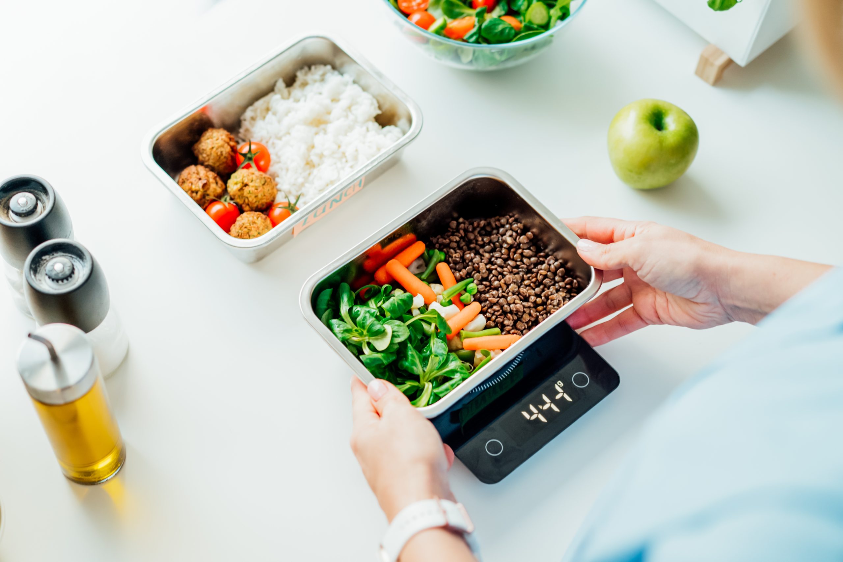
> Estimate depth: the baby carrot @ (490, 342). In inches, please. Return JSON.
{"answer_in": 29}
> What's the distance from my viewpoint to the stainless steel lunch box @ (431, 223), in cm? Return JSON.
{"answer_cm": 79}
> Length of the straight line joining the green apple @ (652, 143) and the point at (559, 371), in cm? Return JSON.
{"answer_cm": 21}
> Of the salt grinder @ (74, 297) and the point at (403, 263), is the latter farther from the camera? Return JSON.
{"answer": true}
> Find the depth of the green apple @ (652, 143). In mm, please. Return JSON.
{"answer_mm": 801}
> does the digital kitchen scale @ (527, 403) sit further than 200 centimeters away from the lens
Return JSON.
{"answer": false}
